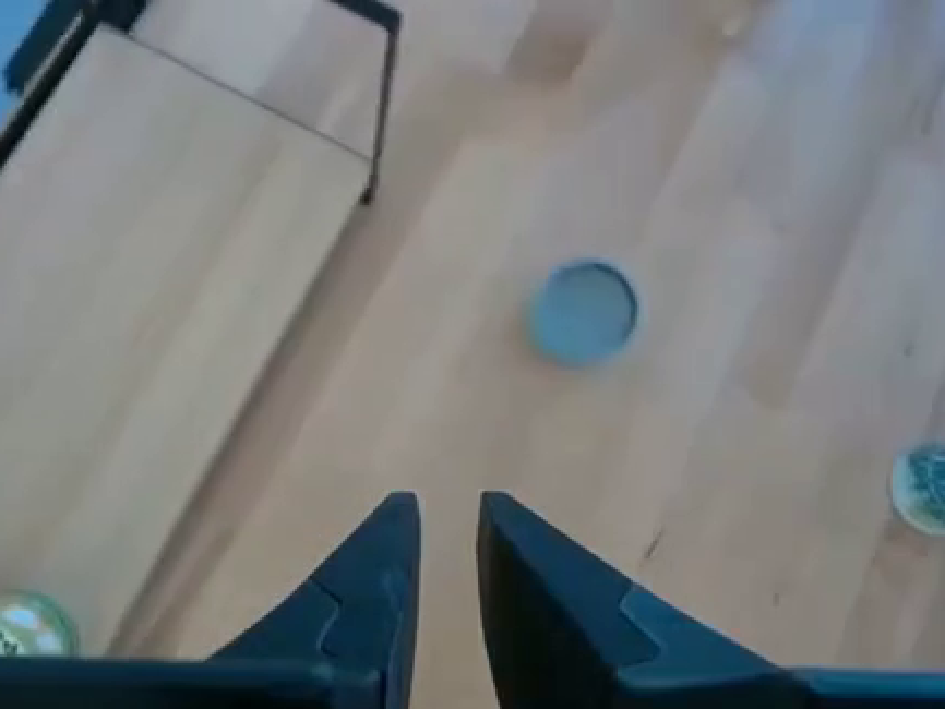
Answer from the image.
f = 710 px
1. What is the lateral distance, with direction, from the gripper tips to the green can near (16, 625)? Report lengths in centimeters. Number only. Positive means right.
-18.3
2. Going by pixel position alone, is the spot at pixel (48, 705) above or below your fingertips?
below
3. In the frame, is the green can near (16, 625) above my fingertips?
no
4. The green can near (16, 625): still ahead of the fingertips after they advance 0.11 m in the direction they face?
yes
